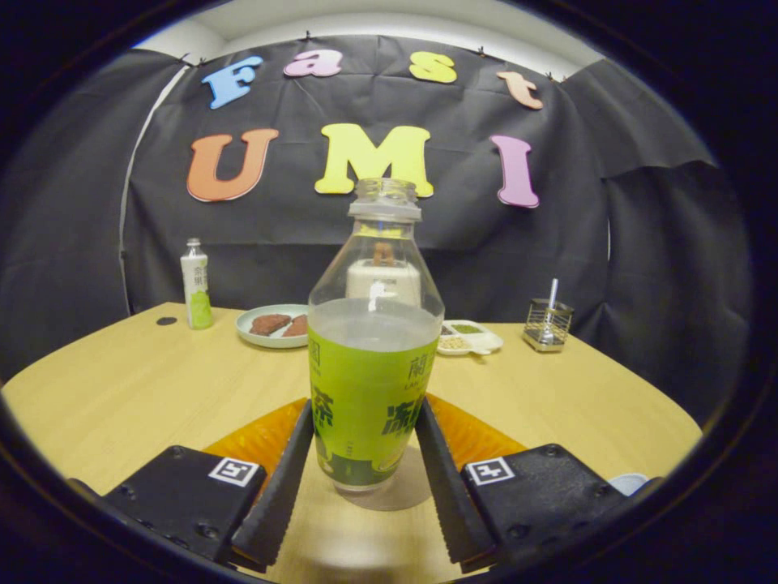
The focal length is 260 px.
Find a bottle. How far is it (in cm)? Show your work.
Position in the image: (377, 305)
Opposite edges: (308, 334), (438, 334)
Apparent span = 438 - 308 = 130 px
Physical span ≈ 5.5 cm
Distance from the camera = focal length × physical span / apparent span = 260 × 5.5 / 130 = 11.0 cm
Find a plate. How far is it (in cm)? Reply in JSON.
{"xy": [275, 341], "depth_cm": 41.9}
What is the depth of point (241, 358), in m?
0.382
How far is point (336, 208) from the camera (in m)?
0.672
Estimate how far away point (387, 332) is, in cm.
9.8
